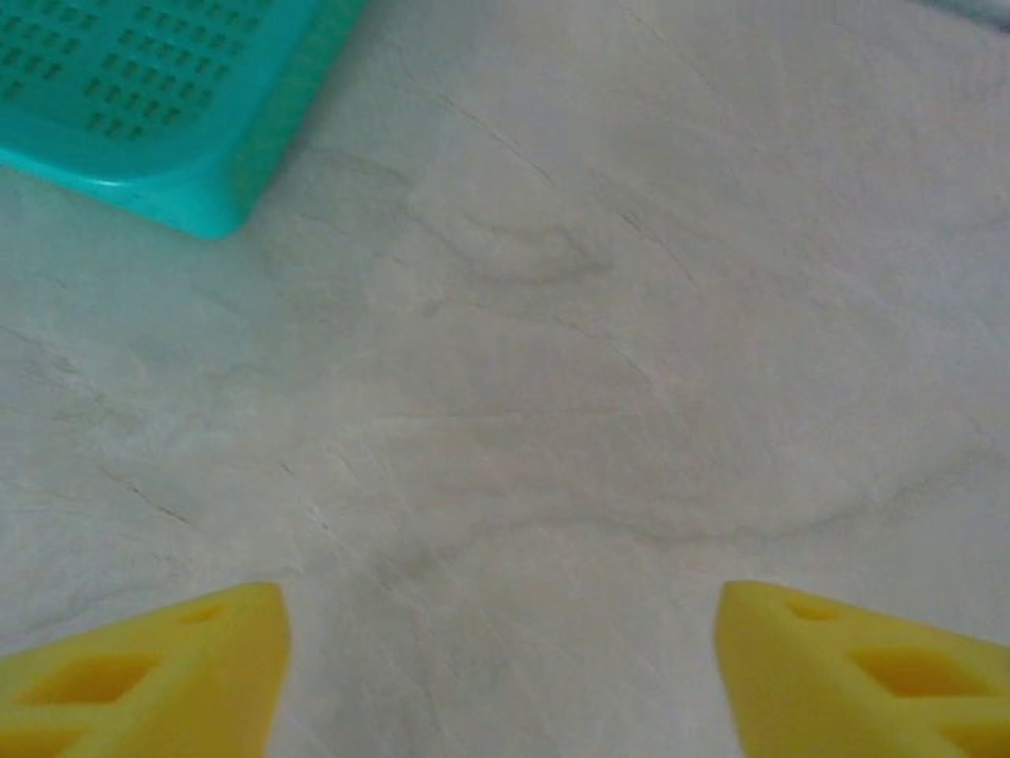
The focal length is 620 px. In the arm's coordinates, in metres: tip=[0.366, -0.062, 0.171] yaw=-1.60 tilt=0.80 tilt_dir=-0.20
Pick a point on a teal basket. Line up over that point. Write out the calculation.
Teal basket: pixel (163, 109)
Where the gripper would land: (429, 602)
Gap right in the picture ≈ -0.124 m
Gap up in the picture ≈ 0.203 m
Picture right, in the arm's axes = (cos(yaw), sin(yaw)) = (cos(-1.60), sin(-1.60)) = (-0.029, -1.000)
Picture up, in the arm's axes = (-sin(yaw), cos(yaw)) = (1.000, -0.029)
Move = gap right * picture right + gap up * picture up = -0.124 * (-0.029, -1.000) + 0.203 * (1.000, -0.029) = (0.207, 0.118) m
Target = tip + move = (0.366, -0.062) + (0.207, 0.118) = (0.573, 0.056) m
Length of the move = sqrt(0.207^2 + 0.118^2) = 0.238 m
Lined up before moving (within 0.02 m)? 0.238 >= 0.02, so no
